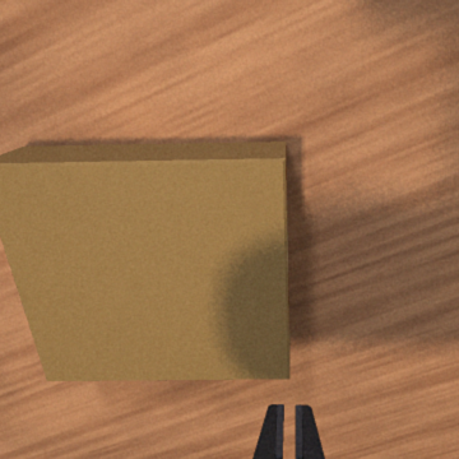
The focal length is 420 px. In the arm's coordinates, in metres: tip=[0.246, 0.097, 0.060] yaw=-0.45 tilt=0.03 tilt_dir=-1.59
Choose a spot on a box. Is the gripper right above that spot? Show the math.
Box: at (148, 258)
Spot straight below the gripper: (289, 290)
Gap right in the image ≈ -0.044 m
Gap up in the image ≈ 0.027 m
Image right, in the arm's axes = (cos(yaw), sin(yaw)) = (cos(-0.45), sin(-0.45)) = (0.900, -0.435)
Image up, in the arm's axes = (-sin(yaw), cos(yaw)) = (0.435, 0.900)
Move = gap right × image right + gap up × image up = -0.044 × (0.900, -0.435) + 0.027 × (0.435, 0.900) = (-0.028, 0.043) m
Goal = tip + move = (0.246, 0.097) + (-0.028, 0.043) = (0.218, 0.140) m
Length of the move = √((-0.028)² + 0.043²) = 0.051 m
Lined up (within 0.02 m)? 0.051 ≥ 0.02, so no
